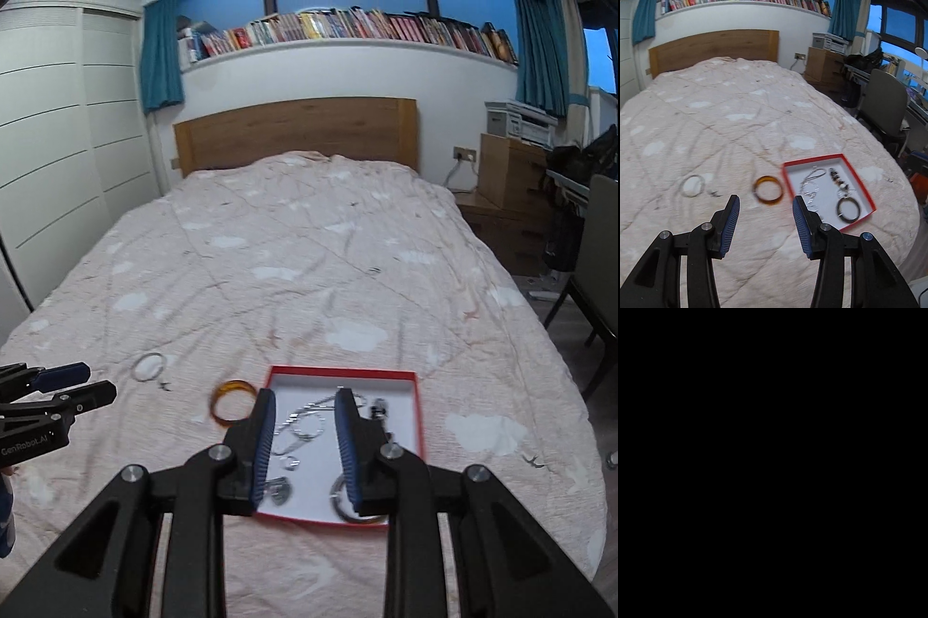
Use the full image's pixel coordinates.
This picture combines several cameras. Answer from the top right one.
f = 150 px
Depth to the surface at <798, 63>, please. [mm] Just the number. 1699
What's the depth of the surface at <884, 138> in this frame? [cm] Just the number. 89.9
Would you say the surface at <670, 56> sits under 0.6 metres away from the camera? No.
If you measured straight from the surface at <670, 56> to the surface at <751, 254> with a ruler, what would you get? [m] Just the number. 1.904
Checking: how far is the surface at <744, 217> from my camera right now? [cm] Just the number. 28.8
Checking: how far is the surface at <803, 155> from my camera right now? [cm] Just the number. 44.3
